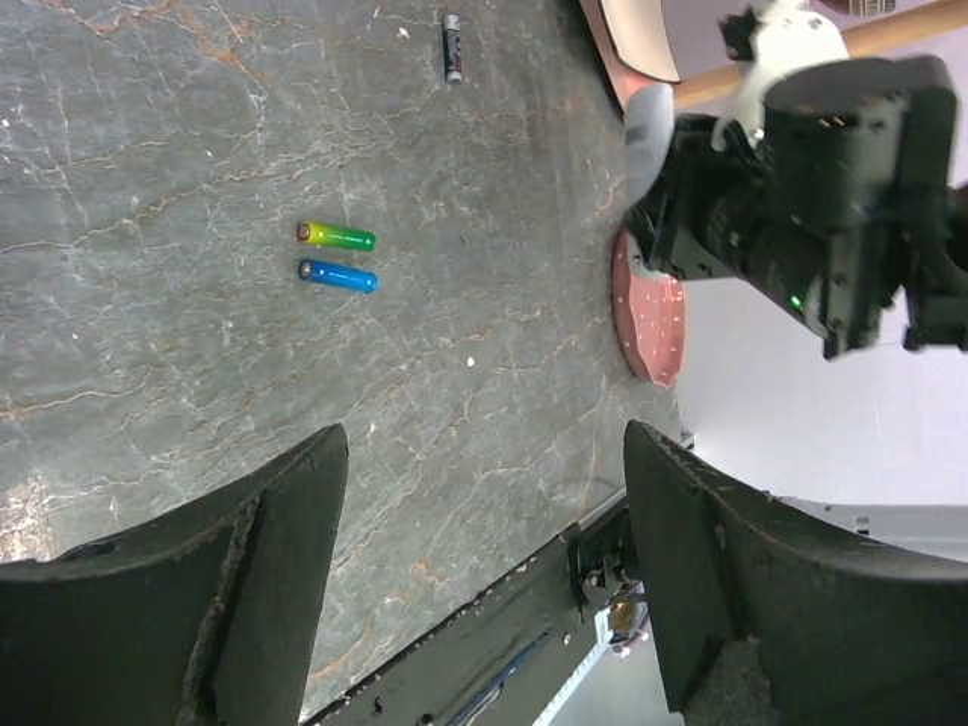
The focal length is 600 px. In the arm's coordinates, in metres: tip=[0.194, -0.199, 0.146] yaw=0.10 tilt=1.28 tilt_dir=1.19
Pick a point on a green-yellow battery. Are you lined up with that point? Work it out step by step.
Green-yellow battery: pixel (313, 233)
Spot straight below the gripper: (180, 447)
Error right in the picture ~ 0.048 m
Error up in the picture ~ 0.098 m
Picture right, in the arm's axes = (cos(yaw), sin(yaw)) = (cos(0.10), sin(0.10)) = (0.995, 0.100)
Picture up, in the arm's axes = (-sin(yaw), cos(yaw)) = (-0.100, 0.995)
Move = error right * picture right + error up * picture up = 0.048 * (0.995, 0.100) + 0.098 * (-0.100, 0.995) = (0.038, 0.102) m
Target = tip + move = (0.194, -0.199) + (0.038, 0.102) = (0.232, -0.097) m
Distance to move = sqrt(0.038**2 + 0.102**2) = 0.109 m
Lined up (within 0.02 m)? 0.109 >= 0.02, so no
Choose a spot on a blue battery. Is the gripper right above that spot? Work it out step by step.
Blue battery: pixel (313, 271)
Spot straight below the gripper: (180, 447)
Error right in the picture ~ 0.050 m
Error up in the picture ~ 0.080 m
Picture right, in the arm's axes = (cos(yaw), sin(yaw)) = (cos(0.10), sin(0.10)) = (0.995, 0.100)
Picture up, in the arm's axes = (-sin(yaw), cos(yaw)) = (-0.100, 0.995)
Move = error right * picture right + error up * picture up = 0.050 * (0.995, 0.100) + 0.080 * (-0.100, 0.995) = (0.042, 0.085) m
Target = tip + move = (0.194, -0.199) + (0.042, 0.085) = (0.236, -0.114) m
Distance to move = sqrt(0.042**2 + 0.085**2) = 0.095 m
Lined up (within 0.02 m)? 0.095 >= 0.02, so no
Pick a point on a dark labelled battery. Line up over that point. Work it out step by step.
Dark labelled battery: pixel (451, 26)
Spot straight below the gripper: (180, 447)
Error right in the picture ~ 0.148 m
Error up in the picture ~ 0.269 m
Picture right, in the arm's axes = (cos(yaw), sin(yaw)) = (cos(0.10), sin(0.10)) = (0.995, 0.100)
Picture up, in the arm's axes = (-sin(yaw), cos(yaw)) = (-0.100, 0.995)
Move = error right * picture right + error up * picture up = 0.148 * (0.995, 0.100) + 0.269 * (-0.100, 0.995) = (0.120, 0.282) m
Target = tip + move = (0.194, -0.199) + (0.120, 0.282) = (0.314, 0.083) m
Distance to move = sqrt(0.120**2 + 0.282**2) = 0.306 m
Lined up to begin with (within 0.02 m)? 0.306 >= 0.02, so no
